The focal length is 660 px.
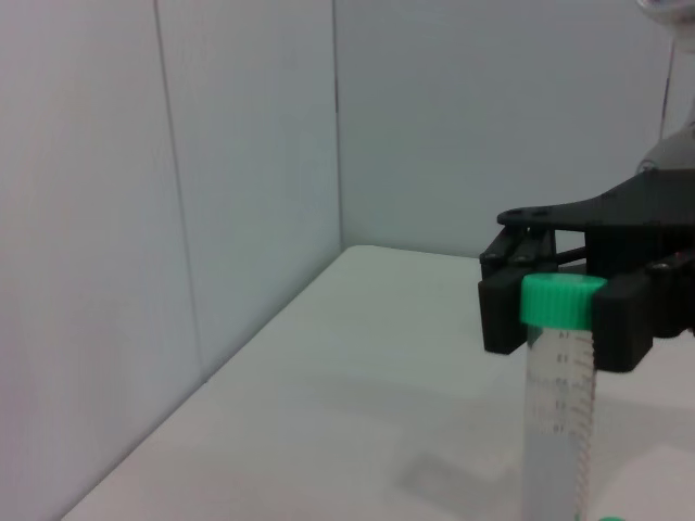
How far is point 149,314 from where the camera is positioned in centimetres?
49.7

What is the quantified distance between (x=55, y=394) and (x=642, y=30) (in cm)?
66.3

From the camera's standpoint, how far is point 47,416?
1.351 ft

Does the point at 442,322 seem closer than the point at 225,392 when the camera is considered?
No

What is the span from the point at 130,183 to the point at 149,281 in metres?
0.08

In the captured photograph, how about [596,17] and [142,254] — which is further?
[596,17]

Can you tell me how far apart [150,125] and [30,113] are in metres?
0.11

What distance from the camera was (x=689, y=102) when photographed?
0.72 meters

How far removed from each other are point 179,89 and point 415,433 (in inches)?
12.56

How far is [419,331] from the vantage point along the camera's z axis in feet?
2.22

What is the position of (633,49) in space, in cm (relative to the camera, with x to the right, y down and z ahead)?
(31.5, -23.0, 71.7)

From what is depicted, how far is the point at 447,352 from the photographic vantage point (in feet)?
2.09

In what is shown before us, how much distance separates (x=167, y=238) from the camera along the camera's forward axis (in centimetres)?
50.6

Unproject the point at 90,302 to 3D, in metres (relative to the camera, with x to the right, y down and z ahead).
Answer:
(-0.162, 0.026, 0.434)

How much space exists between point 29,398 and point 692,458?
458 mm

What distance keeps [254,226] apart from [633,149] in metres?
0.44

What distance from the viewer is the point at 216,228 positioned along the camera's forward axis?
0.57 m

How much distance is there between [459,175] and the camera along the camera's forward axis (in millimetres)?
828

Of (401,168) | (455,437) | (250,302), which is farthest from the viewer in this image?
(401,168)

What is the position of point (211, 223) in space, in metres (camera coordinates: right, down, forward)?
(-0.110, -0.034, 0.565)

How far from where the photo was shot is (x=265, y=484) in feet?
1.53

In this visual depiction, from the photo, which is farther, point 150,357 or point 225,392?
point 225,392

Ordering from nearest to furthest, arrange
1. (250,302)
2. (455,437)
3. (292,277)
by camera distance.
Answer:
(455,437)
(250,302)
(292,277)
